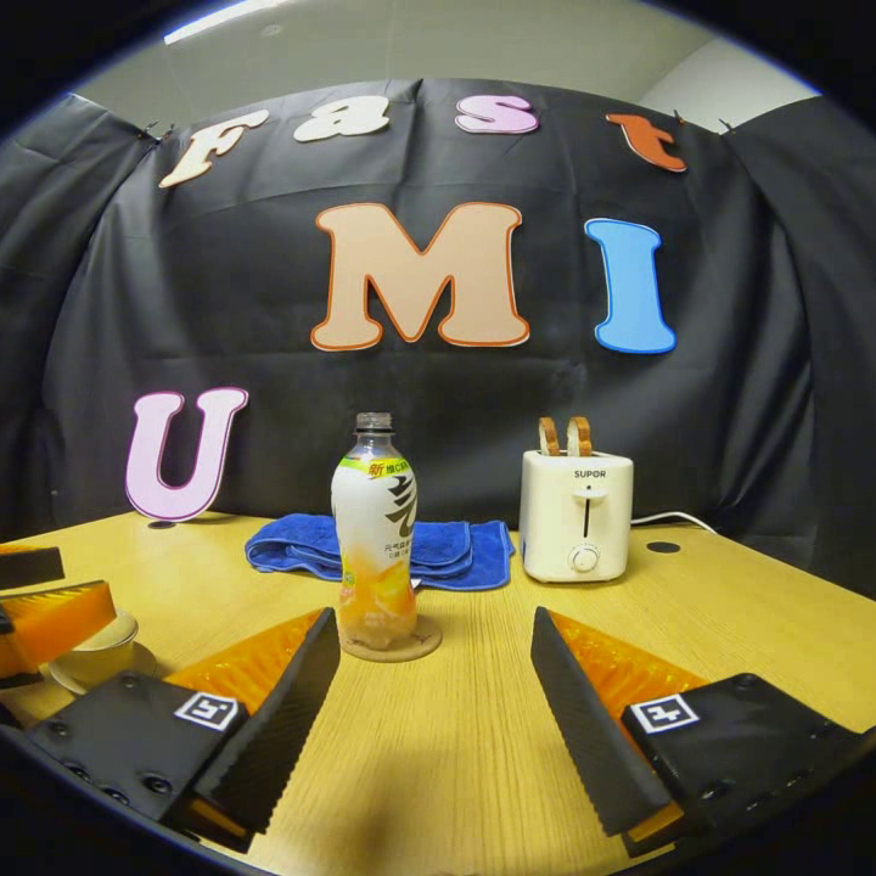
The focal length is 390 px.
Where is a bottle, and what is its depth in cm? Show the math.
Location: (371, 482)
Opposite edges: (336, 531), (413, 531)
Apparent size = 413 - 336 = 77 px
Actual size: about 5.4 cm
Depth = focal length * actual size / apparent size = 390 * 5.4 / 77 = 27.4 cm
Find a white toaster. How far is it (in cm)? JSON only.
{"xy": [576, 488], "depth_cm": 39.3}
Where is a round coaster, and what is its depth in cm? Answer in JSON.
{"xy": [420, 643], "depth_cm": 28.5}
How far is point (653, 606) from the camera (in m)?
0.330
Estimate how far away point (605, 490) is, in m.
0.386
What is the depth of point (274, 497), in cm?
68.2
